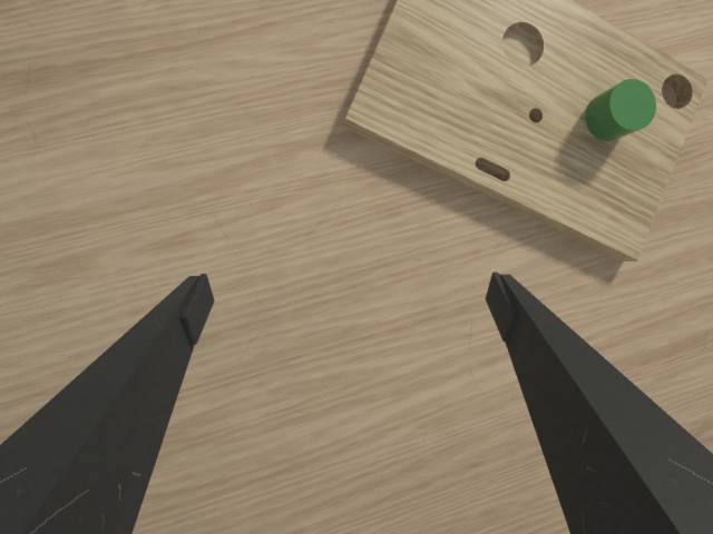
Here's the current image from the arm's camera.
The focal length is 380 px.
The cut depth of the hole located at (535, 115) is 0.7 cm.
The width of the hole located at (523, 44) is 2.2 cm.
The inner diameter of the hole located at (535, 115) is 0.7 cm.
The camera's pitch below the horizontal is 83 degrees.
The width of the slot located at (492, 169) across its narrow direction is 0.6 cm.
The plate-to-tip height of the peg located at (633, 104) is 1.6 cm.
